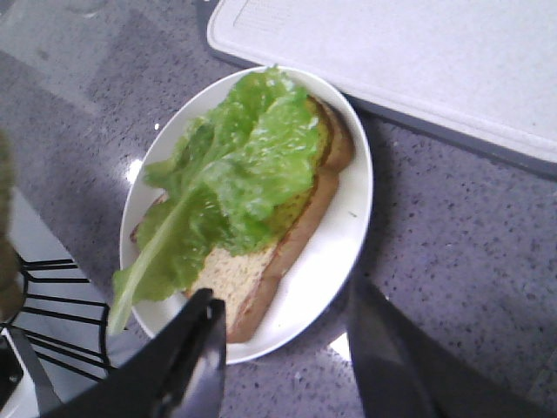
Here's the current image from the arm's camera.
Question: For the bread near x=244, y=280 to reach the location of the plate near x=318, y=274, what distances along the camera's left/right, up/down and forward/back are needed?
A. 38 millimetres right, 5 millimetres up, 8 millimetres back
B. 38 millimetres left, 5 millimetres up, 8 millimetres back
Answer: A

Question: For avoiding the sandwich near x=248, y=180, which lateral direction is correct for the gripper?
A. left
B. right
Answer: B

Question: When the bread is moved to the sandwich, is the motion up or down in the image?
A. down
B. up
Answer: B

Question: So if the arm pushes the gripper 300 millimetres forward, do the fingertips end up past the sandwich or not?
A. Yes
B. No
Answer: A

